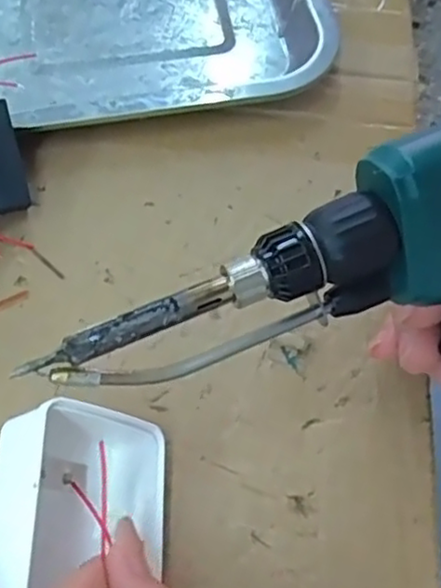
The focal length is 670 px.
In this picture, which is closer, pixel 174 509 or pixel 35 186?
pixel 174 509

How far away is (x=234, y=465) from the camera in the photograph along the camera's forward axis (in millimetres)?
254

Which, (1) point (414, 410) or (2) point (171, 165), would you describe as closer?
(1) point (414, 410)

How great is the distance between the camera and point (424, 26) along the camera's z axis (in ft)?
5.113

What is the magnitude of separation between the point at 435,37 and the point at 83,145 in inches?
56.98

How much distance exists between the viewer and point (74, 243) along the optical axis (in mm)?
295

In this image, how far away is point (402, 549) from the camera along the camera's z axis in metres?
0.242

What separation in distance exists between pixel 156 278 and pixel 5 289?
2.54 inches

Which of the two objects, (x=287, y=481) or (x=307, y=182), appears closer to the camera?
(x=287, y=481)

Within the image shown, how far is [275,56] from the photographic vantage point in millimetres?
344

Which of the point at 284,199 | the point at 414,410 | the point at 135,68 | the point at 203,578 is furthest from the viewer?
the point at 135,68

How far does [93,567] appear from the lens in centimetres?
19.6

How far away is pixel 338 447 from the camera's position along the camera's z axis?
25.7 cm

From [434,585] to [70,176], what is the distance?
22.3cm

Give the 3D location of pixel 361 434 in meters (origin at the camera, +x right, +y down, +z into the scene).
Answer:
(0.054, 0.053, 0.260)

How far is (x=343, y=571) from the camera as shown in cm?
23.9

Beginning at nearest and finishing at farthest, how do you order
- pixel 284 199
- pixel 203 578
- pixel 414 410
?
1. pixel 203 578
2. pixel 414 410
3. pixel 284 199

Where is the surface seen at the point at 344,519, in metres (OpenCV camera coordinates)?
(0.044, 0.080, 0.246)

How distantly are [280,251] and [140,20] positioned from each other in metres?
0.236

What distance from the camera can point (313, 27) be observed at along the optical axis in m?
0.336

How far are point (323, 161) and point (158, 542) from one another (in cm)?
18.3

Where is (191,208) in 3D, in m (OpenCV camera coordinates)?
(-0.013, -0.039, 0.303)

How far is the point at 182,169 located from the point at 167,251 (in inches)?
1.76
